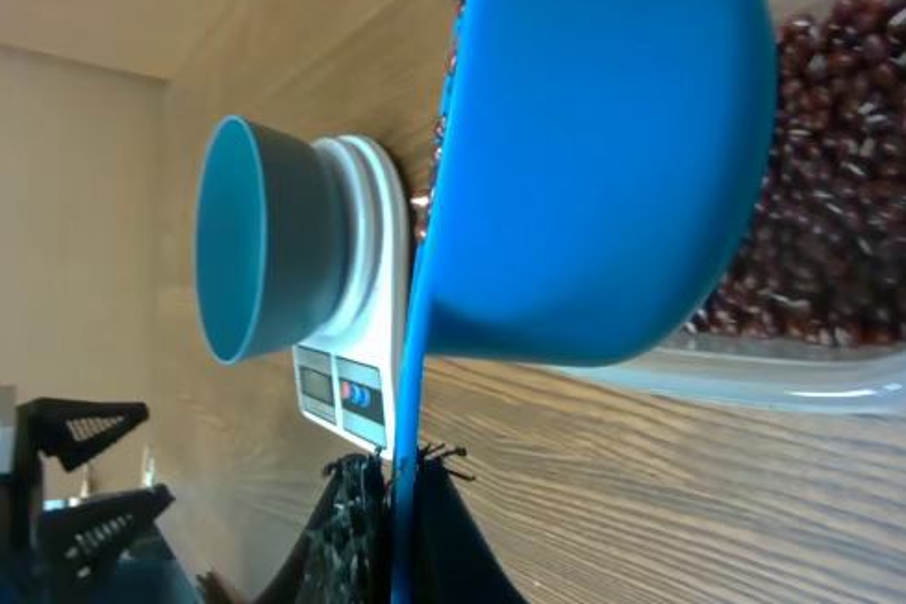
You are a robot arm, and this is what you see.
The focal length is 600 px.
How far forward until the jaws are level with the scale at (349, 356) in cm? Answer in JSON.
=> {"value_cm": 29.0}
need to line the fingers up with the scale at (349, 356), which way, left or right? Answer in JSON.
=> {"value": "left"}
